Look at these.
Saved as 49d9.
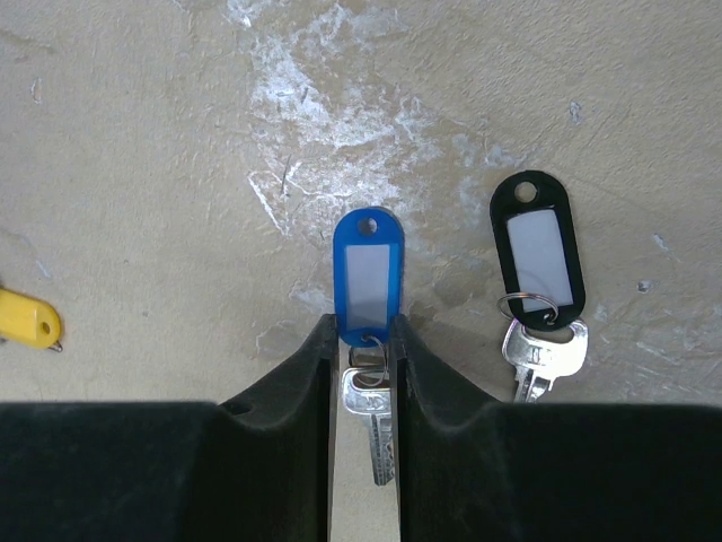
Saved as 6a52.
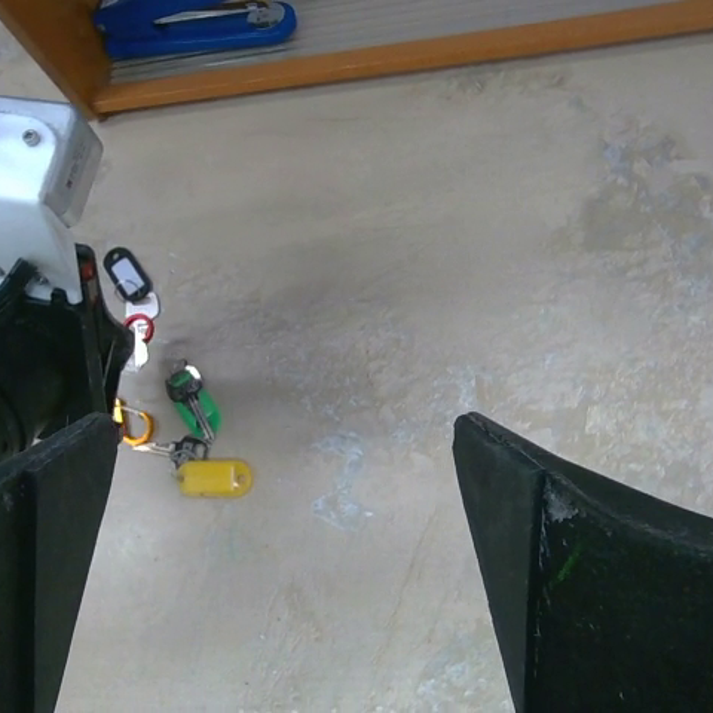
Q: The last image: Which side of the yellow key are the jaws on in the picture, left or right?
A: right
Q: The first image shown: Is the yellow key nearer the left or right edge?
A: left
